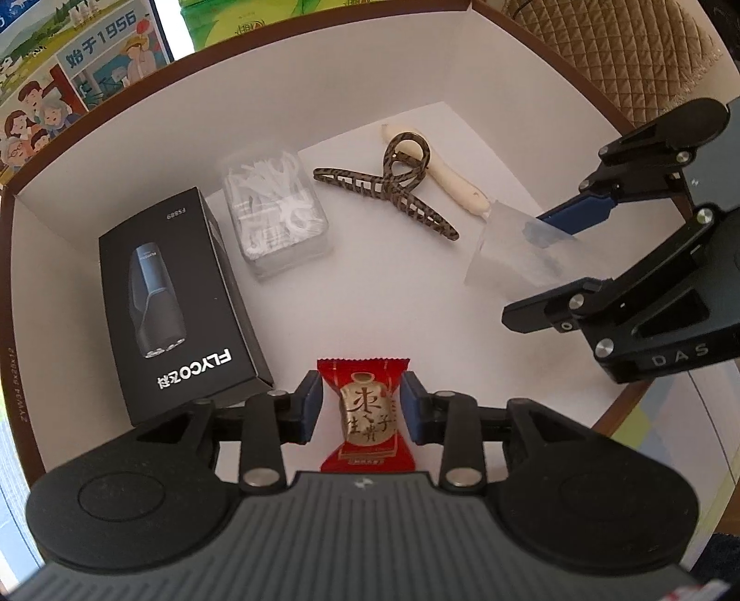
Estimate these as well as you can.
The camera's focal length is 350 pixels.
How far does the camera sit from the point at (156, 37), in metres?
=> about 0.222 metres
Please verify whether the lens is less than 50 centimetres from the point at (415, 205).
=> yes
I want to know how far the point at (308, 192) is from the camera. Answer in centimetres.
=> about 22.2 centimetres
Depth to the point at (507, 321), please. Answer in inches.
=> about 6.3 inches
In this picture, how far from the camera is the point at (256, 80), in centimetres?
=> about 17.5 centimetres
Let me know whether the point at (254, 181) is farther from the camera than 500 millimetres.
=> no
